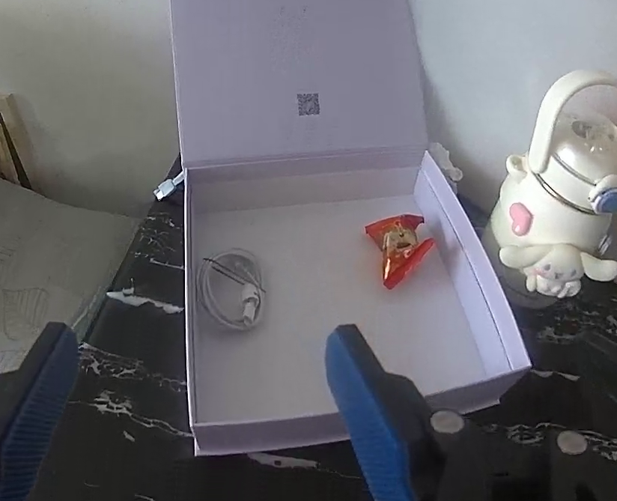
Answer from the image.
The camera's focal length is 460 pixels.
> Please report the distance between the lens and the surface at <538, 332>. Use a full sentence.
Judging by eye, the surface at <538, 332> is 14.4 inches from the camera.
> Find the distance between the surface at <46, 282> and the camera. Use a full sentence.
Along the camera's viewing axis, the surface at <46, 282> is 26.7 inches out.
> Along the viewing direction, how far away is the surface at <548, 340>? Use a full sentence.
In this image, the depth of the surface at <548, 340> is roughly 14.2 inches.
